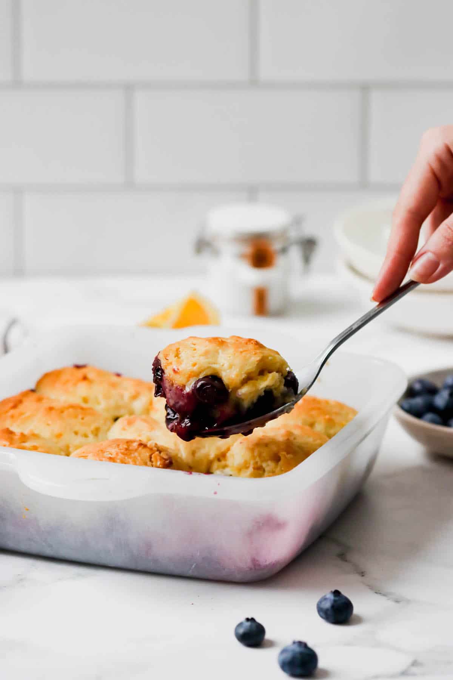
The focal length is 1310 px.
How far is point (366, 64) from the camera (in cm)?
108.0
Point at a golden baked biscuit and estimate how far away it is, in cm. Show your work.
Location: (219, 383)
Opposite edges: (155, 390), (294, 374)
Span in the image = sqrt((294 - 155)**2 + (390 - 374)**2) = 140 px
Real span ~ 6.4 cm
Distance = focal length * real span / span in the image = 1310 * 6.4 / 140 = 59.9 cm
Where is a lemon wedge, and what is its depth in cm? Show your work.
Location: (185, 314)
Opposite edges: (140, 324), (215, 309)
Span in the image = sqrt((215 - 140)**2 + (324 - 309)**2) = 76 px
Real span ~ 5.2 cm
Distance = focal length * real span / span in the image = 1310 * 5.2 / 76 = 89.6 cm
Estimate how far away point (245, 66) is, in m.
1.082
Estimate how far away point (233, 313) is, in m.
1.014
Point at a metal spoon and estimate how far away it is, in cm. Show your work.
Location: (312, 368)
Opposite edges: (200, 436), (414, 281)
Span in the image = sqrt((414 - 200)**2 + (436 - 281)**2) = 264 px
Real span ~ 12.9 cm
Distance = focal length * real span / span in the image = 1310 * 12.9 / 264 = 64.0 cm
